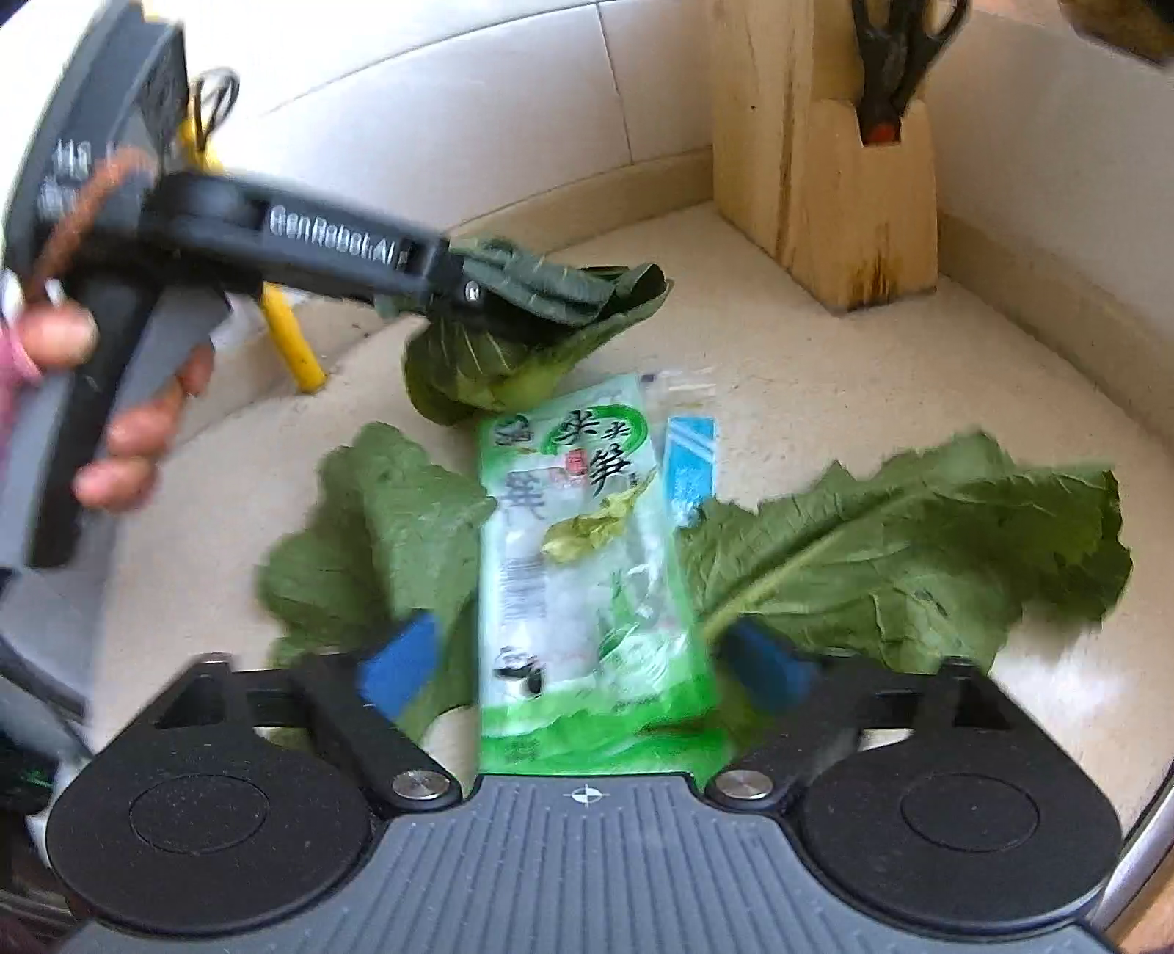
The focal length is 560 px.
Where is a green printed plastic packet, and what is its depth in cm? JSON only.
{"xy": [593, 654], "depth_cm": 15.6}
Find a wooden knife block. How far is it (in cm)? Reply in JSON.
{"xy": [845, 213], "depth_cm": 23.2}
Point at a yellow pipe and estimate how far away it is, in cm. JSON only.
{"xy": [287, 336], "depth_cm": 29.7}
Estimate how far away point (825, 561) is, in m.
0.16
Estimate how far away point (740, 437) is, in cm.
22.2
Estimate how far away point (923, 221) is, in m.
0.23
